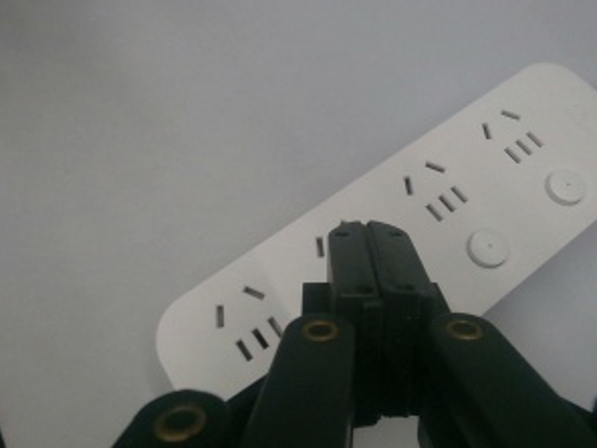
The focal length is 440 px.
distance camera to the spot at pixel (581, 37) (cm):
23.0
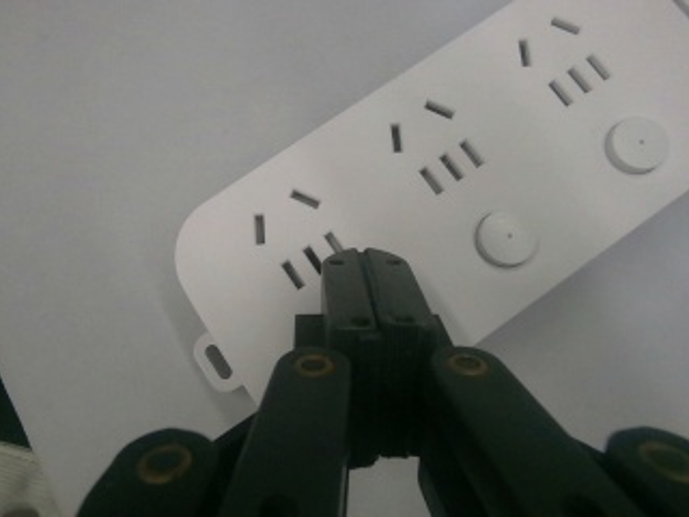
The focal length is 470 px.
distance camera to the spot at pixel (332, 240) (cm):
11.6
